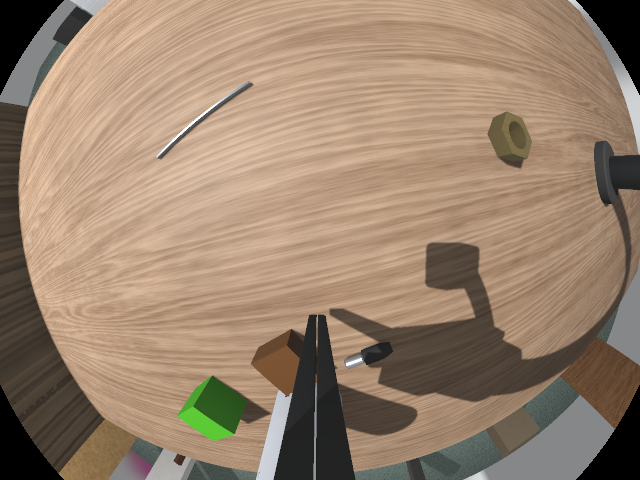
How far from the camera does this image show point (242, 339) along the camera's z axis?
14.3cm

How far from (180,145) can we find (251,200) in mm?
70

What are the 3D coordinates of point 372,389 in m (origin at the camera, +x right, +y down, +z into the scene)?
(0.044, 0.124, 0.148)

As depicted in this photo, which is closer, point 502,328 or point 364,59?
point 364,59

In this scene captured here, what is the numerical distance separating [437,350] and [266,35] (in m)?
0.273

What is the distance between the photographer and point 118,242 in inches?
5.30

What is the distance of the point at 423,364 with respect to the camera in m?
0.143

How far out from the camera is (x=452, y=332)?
5.43 inches

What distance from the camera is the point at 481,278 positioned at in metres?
0.130

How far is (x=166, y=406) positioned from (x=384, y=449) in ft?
0.902

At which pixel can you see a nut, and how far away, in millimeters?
(503,138), 100 millimeters

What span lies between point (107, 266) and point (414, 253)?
0.267 metres

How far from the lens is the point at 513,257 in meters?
0.127

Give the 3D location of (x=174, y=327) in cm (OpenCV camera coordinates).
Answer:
(-12.2, 7.3, 14.5)

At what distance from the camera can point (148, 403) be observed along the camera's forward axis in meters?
0.173

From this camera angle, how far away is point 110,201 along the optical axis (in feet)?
0.423

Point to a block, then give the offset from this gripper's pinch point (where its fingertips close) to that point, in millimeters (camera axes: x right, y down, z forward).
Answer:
[280, 360], offset (-23, 33, 5)

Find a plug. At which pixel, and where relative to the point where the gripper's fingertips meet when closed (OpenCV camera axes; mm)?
(369, 355), offset (35, 34, 13)

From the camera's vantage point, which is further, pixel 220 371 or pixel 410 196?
pixel 220 371
